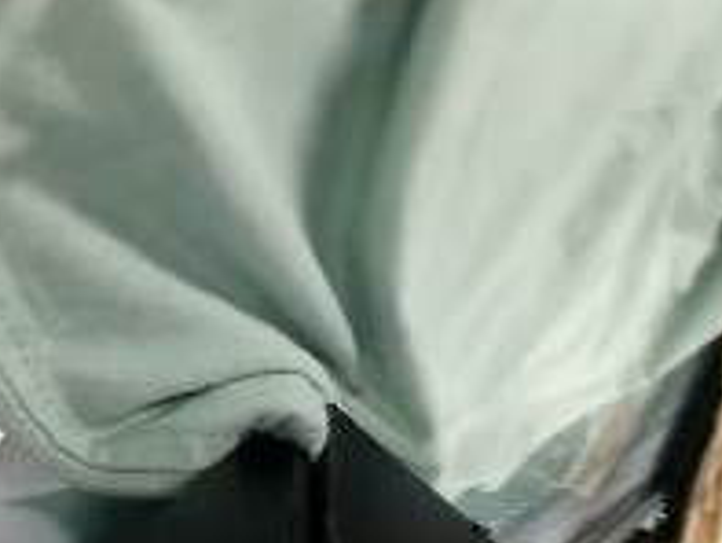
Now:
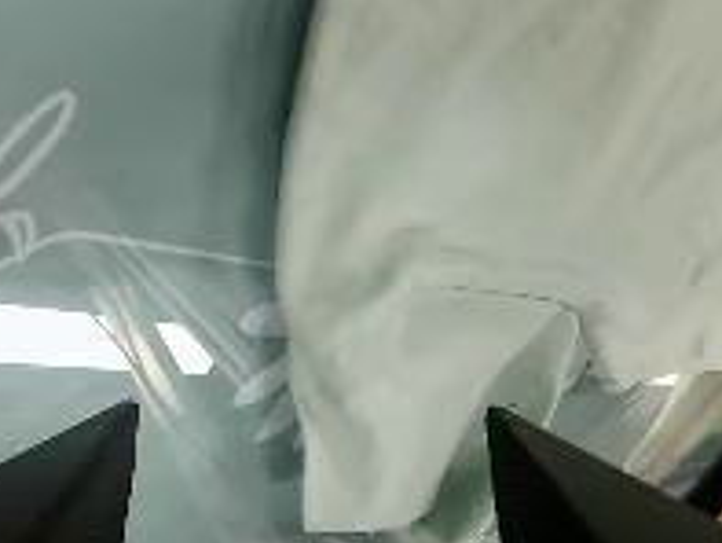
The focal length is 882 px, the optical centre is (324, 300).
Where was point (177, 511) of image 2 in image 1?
out of view
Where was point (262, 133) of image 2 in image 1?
out of view
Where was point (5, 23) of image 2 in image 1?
out of view
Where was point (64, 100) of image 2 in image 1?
out of view
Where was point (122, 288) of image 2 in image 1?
out of view
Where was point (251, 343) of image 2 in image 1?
out of view
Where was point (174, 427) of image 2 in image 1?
out of view
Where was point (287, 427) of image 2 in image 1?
out of view
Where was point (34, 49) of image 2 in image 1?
out of view
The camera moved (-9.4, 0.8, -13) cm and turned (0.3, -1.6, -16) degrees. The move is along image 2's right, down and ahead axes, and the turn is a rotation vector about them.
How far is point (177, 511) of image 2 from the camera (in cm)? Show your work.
In image 1: out of view, so can't triangulate
Depth by eye ≈ 25.7 cm
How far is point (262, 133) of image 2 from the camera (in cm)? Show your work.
In image 1: out of view, so can't triangulate
Depth by eye ≈ 19.3 cm
